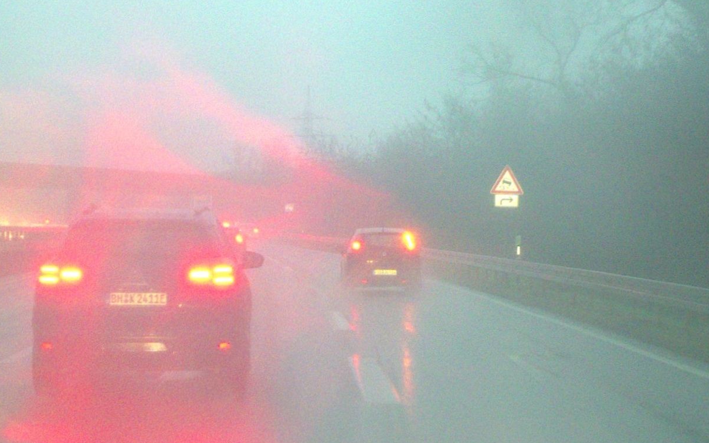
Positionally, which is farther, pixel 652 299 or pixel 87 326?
pixel 652 299

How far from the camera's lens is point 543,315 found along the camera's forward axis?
50.3 m

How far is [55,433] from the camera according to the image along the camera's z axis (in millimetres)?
15805

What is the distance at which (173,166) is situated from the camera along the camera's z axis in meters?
15.9

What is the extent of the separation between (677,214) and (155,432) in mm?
35343

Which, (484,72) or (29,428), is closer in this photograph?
(29,428)

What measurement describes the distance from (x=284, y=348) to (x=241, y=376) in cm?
40

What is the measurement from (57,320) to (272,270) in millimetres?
1748

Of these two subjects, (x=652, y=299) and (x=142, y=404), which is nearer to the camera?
(x=142, y=404)

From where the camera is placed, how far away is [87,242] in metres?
15.9

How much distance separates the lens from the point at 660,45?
163ft

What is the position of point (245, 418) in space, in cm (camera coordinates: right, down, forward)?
(-87, 155, 1598)

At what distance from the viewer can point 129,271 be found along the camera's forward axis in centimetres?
1590

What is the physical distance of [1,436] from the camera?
15.7 meters

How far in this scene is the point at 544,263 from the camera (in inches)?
1982

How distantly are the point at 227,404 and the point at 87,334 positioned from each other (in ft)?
4.03

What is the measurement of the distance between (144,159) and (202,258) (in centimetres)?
91

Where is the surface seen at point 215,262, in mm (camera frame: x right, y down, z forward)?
(-1101, 328, 15995)

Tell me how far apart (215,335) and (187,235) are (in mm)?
821

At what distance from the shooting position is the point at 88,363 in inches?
623

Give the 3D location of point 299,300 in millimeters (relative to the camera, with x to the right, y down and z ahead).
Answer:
(-440, 625, 16091)
